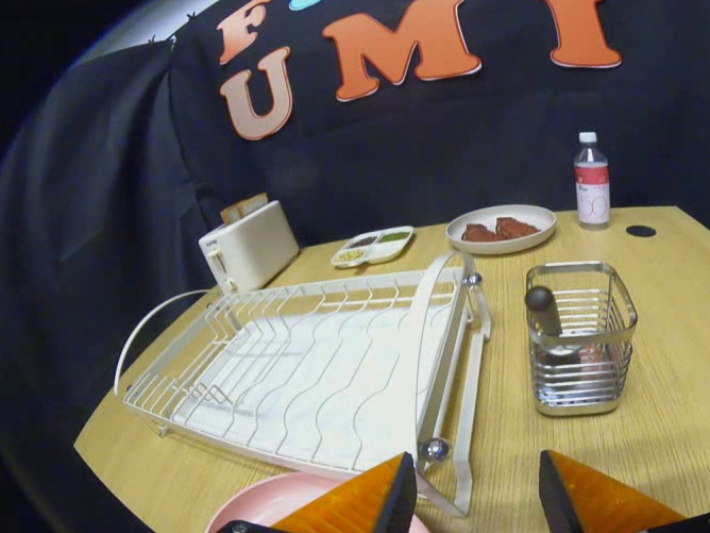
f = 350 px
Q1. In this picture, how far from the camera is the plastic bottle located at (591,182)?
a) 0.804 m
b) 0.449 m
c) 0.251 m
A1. b

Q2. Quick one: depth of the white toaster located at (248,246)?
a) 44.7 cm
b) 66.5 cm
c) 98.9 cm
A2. b

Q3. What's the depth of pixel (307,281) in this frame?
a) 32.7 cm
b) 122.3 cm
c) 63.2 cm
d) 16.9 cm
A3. c

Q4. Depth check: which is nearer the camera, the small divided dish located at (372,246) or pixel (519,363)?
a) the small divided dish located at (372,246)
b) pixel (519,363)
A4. b

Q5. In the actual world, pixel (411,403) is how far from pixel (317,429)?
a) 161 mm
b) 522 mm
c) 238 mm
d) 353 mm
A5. a

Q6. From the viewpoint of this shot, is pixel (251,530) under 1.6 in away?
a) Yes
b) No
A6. b

